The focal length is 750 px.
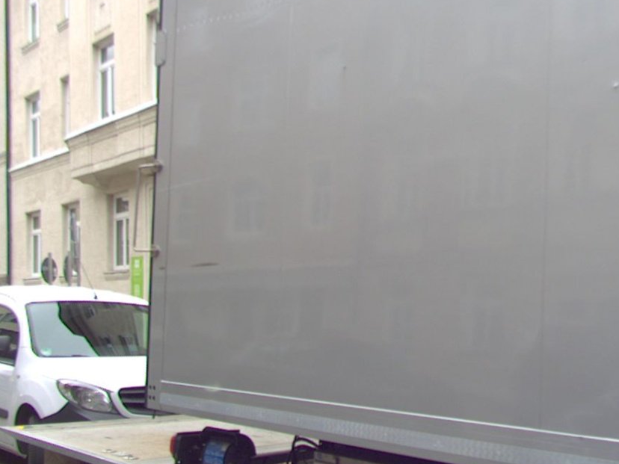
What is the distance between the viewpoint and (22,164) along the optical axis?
25203mm

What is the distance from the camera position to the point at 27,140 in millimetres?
25216

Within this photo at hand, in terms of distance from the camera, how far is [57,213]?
75.0 feet

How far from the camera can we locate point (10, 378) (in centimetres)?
686

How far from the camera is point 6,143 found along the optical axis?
86.4ft

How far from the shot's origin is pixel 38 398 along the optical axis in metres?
6.33
